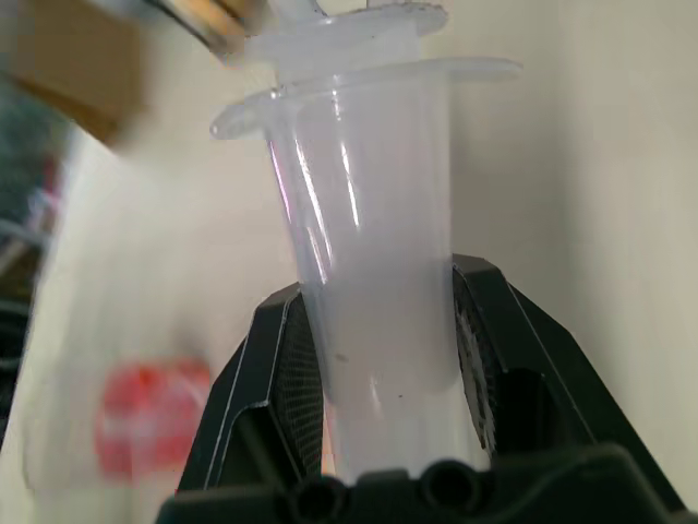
I want to know how far the barrel at <372, 272> is from the camera. Roughly is fine.

Roughly 3 in from the viewpoint.

Can you tell how far the spot at pixel <344, 314> is from the camera? Roughly is fine.

It's about 3 in away.

Is the camera more than 1 in away from the spot at pixel <286, 301>? (yes/no)

yes

Find the depth of the spot at pixel <445, 336>. Roughly is fine.

It's roughly 3 in from the lens.

In this picture, how far from the camera is the spot at pixel <287, 110>? Roughly is fine.

Looks like 3 in.

Estimate the camera's range to the spot at pixel <303, 329>. Roughly is fine.

Around 3 in.

